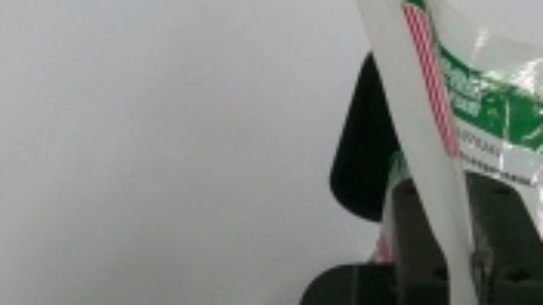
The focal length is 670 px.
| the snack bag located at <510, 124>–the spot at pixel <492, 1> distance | 0.258 meters |
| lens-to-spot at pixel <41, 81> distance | 0.325 meters |
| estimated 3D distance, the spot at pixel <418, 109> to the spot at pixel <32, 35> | 0.282 meters |
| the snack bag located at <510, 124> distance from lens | 0.129 meters |
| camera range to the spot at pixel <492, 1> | 0.362 meters |
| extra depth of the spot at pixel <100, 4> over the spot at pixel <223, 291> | 0.060 meters |
